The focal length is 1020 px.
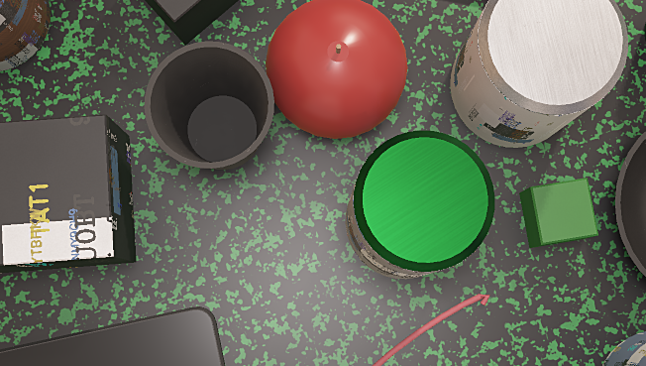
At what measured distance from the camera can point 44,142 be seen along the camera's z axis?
1.713ft

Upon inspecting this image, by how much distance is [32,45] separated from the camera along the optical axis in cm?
58.2

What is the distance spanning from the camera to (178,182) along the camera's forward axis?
1.933ft

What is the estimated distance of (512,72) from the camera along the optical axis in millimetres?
486

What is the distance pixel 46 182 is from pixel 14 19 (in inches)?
3.57

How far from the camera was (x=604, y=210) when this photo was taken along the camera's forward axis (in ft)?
1.934

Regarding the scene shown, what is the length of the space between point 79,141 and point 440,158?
0.186m

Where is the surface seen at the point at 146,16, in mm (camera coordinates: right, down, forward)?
(-104, -98, 601)

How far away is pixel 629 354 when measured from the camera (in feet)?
1.773

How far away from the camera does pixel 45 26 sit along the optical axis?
587mm

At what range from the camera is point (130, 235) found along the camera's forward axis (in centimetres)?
56.9

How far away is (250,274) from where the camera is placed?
583mm

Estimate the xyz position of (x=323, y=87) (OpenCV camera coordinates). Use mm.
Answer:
(0, -49, 528)

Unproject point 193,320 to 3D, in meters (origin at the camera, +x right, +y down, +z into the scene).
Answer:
(-0.072, 0.077, 0.572)

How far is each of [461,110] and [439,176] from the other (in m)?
0.120
